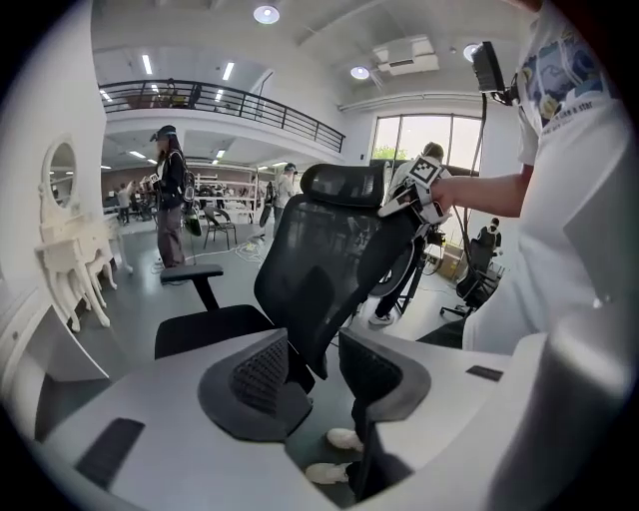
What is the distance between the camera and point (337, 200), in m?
approx. 0.439 m

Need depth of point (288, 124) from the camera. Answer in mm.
approx. 3705 mm

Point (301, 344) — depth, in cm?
approx. 42.4 cm

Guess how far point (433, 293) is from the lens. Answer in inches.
approx. 69.0 in

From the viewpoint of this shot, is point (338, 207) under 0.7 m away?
yes

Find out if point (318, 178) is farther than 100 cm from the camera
no

